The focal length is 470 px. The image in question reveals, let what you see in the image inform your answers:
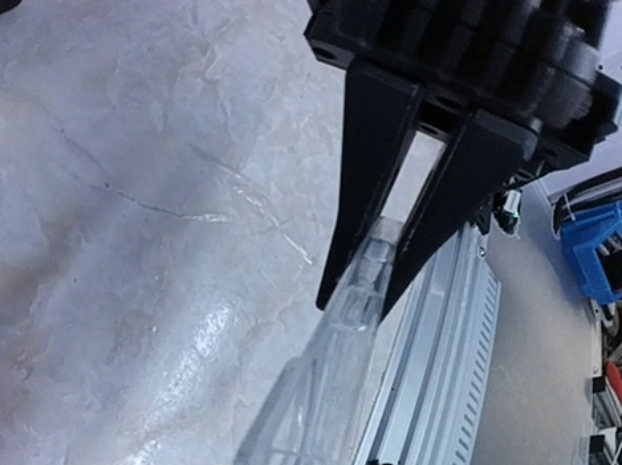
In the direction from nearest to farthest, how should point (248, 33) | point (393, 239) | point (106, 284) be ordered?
point (393, 239)
point (106, 284)
point (248, 33)

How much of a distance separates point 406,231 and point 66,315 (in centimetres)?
13.4

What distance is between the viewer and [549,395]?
50.2 centimetres

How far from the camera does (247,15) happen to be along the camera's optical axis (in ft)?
1.018

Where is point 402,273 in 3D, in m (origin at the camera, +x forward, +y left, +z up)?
(0.139, -0.027, -0.012)

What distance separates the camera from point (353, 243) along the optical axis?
0.463ft

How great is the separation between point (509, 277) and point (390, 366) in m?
0.261

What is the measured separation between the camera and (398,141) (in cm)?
12.6

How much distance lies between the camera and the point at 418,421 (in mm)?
303

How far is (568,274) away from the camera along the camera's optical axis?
70.6cm

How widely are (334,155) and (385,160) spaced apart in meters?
0.204

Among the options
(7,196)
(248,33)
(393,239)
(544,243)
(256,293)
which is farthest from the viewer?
(544,243)

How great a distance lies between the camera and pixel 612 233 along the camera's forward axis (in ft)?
2.294

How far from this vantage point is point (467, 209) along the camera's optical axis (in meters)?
0.128

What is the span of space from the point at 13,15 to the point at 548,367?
0.621 m

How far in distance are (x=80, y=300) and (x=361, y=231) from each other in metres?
0.118

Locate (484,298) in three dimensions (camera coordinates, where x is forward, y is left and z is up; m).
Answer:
(0.430, -0.168, -0.063)

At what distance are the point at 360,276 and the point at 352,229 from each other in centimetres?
1.8

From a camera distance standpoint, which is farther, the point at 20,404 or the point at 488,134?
the point at 20,404

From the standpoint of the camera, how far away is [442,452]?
31.3 centimetres

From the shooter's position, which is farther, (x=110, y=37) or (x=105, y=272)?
(x=110, y=37)

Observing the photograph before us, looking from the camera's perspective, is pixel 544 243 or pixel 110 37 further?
pixel 544 243

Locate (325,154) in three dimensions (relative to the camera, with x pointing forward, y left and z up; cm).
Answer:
(32.2, -1.0, 5.4)
